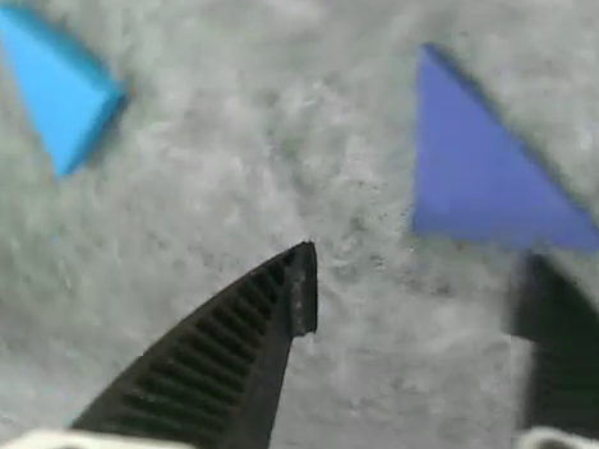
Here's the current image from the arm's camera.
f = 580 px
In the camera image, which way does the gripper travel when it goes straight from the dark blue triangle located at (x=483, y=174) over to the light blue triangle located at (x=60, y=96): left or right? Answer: left
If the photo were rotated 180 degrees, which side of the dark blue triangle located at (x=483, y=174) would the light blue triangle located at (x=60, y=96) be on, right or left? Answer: right
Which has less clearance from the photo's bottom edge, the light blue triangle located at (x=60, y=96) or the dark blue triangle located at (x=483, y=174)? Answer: the dark blue triangle
